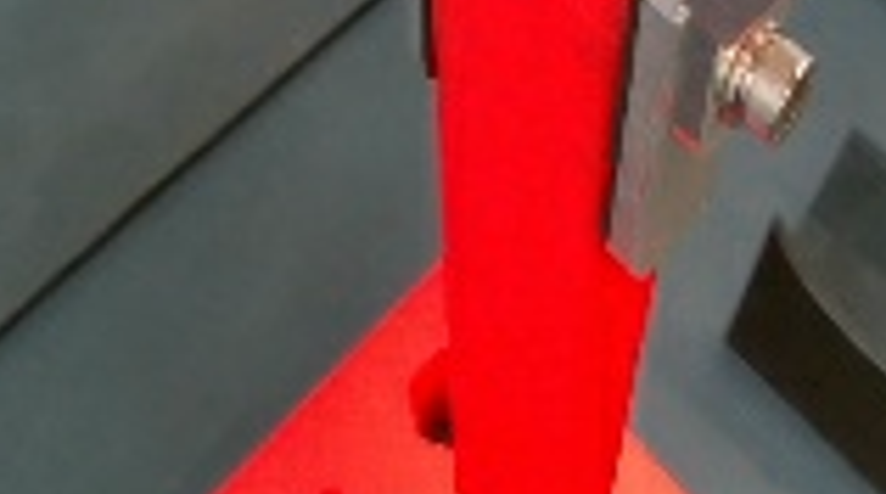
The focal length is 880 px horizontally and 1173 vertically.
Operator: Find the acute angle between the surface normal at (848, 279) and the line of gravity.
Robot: 3 degrees
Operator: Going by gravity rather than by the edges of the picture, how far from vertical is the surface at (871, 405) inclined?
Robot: 0 degrees
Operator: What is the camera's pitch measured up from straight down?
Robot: 36 degrees
